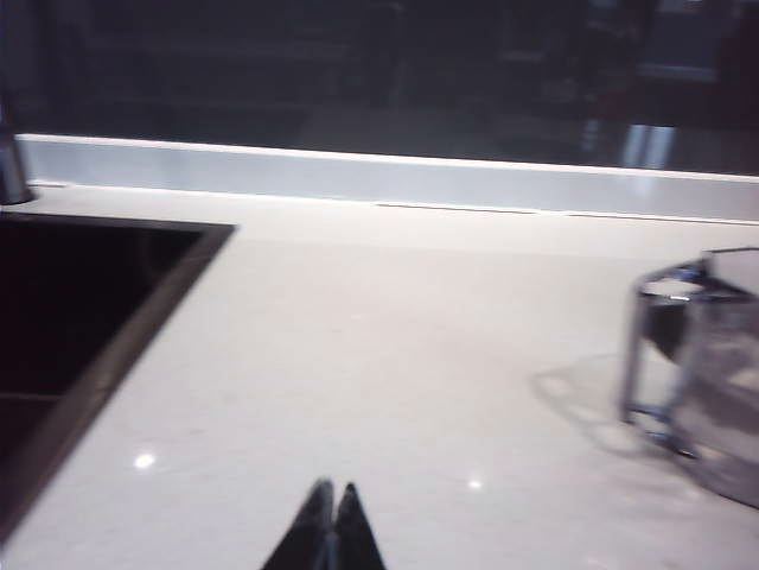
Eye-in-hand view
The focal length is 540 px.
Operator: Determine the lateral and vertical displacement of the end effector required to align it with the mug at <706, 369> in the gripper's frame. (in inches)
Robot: Right by 5.9 inches and down by 2.8 inches
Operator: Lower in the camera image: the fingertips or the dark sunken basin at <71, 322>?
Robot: The fingertips
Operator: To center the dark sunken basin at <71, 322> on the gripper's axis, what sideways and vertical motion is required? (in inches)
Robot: Left by 8.3 inches and down by 4.8 inches
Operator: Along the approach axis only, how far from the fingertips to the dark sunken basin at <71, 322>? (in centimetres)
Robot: 24.6 centimetres
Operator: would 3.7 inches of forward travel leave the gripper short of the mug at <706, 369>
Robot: Yes
